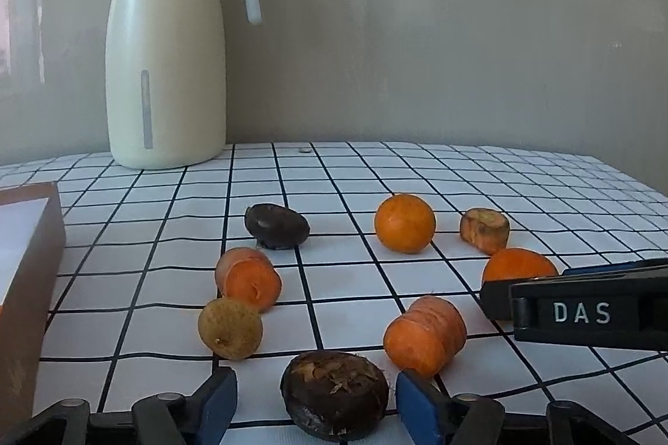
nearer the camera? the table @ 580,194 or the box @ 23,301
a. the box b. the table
a.
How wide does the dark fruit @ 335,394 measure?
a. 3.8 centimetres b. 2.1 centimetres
a.
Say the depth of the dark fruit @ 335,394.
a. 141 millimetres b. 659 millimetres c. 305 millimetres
a.
